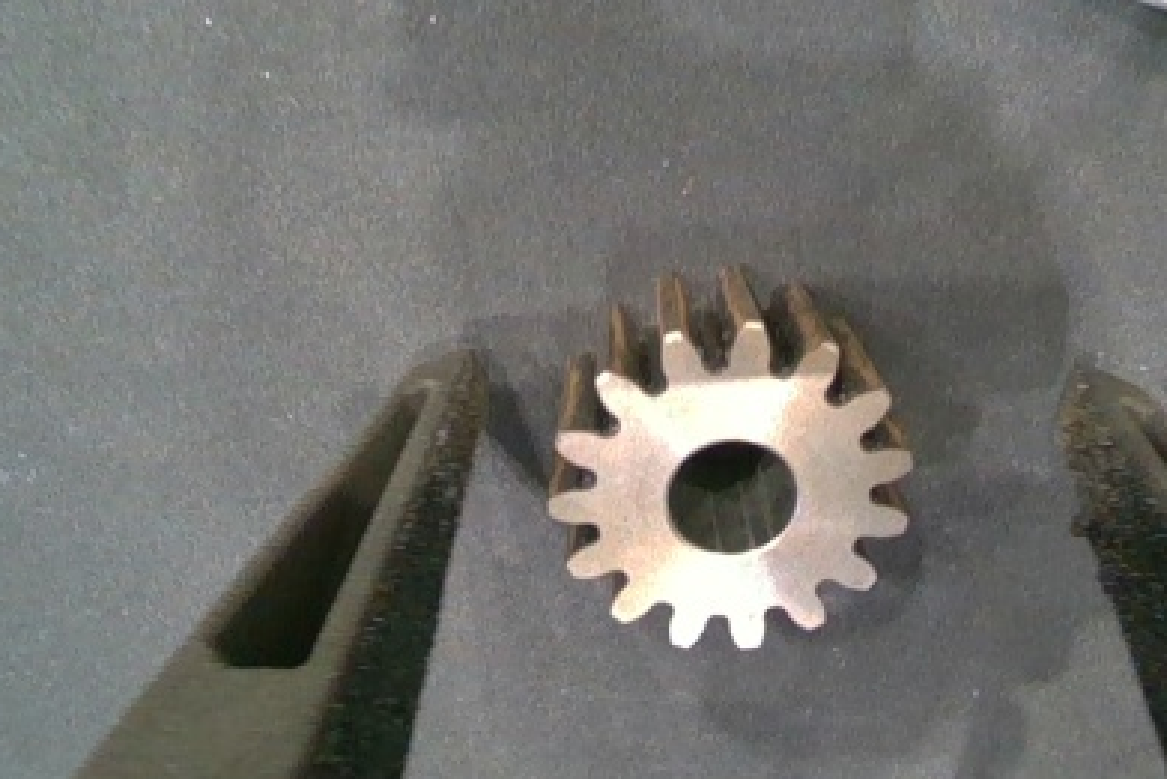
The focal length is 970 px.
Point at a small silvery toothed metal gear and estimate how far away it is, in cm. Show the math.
Position in the image: (705, 523)
Endpoints: (555, 442), (902, 477)
Size in pixels = √((902 − 555)² + (477 − 442)²) = 349 px
Physical size ≈ 4.0 cm
Depth = focal length × physical size / size in pixels = 970 × 4.0 / 349 = 11.1 cm
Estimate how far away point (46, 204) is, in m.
0.12
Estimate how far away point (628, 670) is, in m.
0.15
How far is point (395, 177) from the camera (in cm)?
11.8
